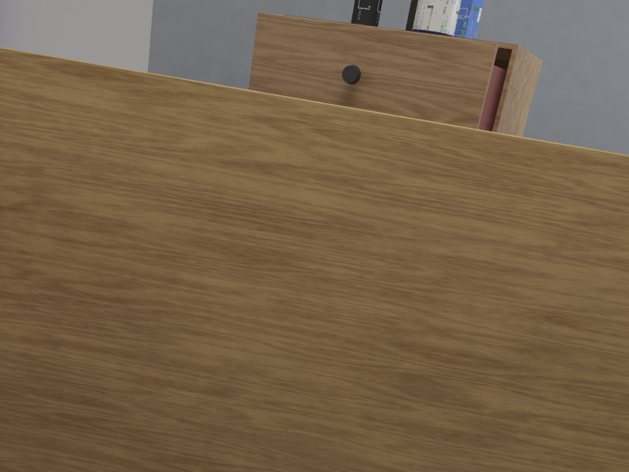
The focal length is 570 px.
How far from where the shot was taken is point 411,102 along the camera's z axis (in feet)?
2.67

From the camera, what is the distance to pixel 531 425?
1.846 feet

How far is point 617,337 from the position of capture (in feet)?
1.74

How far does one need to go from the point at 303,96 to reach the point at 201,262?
16.97 inches

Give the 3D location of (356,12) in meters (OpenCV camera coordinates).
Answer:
(0.081, -0.429, 1.100)

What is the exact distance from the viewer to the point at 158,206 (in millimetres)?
537

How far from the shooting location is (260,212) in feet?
1.74

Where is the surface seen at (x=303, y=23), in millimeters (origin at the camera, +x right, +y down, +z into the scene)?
(-16, -324, 870)

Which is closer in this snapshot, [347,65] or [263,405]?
[263,405]

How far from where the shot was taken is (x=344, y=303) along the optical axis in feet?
1.79

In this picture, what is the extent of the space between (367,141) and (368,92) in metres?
0.36

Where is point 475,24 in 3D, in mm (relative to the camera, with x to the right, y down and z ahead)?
(294, -386, 1046)

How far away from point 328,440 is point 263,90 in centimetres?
56.5

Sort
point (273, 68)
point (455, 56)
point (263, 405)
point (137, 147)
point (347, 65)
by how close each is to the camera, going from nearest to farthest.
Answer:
1. point (137, 147)
2. point (263, 405)
3. point (455, 56)
4. point (347, 65)
5. point (273, 68)

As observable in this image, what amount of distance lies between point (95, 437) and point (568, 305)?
50.2 centimetres

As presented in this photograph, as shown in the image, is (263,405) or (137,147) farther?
(263,405)

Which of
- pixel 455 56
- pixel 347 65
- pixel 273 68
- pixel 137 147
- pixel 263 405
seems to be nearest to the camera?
pixel 137 147

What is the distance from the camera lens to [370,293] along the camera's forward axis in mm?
541

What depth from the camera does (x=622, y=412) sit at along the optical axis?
1.804 ft

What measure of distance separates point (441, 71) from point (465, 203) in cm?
34.1

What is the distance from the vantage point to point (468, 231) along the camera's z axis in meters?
0.52

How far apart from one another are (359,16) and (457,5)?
261 mm
